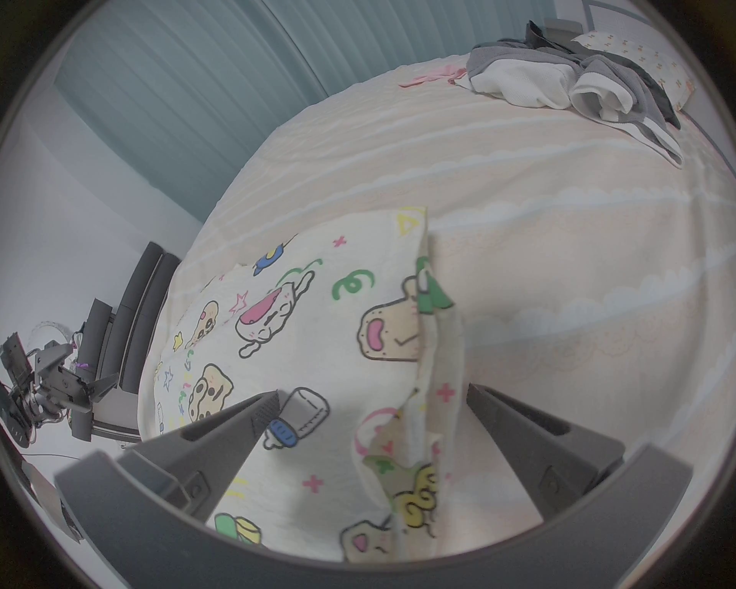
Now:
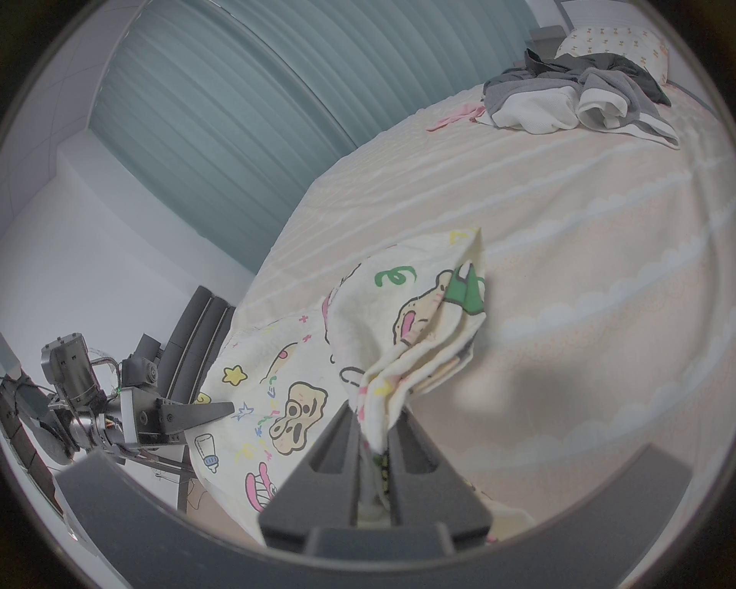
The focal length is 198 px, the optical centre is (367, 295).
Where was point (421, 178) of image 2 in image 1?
[373, 135]
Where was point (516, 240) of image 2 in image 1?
[456, 220]
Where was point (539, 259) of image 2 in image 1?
[477, 250]
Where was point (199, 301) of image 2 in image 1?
[150, 260]
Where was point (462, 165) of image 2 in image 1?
[421, 124]
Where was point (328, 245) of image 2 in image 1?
[263, 204]
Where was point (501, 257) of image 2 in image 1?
[431, 239]
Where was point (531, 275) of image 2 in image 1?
[462, 268]
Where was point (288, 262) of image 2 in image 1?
[226, 220]
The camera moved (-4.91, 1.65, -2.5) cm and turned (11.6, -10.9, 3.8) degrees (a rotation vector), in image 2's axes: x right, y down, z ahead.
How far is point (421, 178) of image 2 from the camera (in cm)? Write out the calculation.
Same point in image 1: (373, 135)
Lens distortion: too large to triangulate
Estimated depth ≈ 30.9 cm
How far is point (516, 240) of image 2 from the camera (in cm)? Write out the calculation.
Same point in image 1: (456, 220)
Lens distortion: too large to triangulate
Estimated depth ≈ 14.6 cm
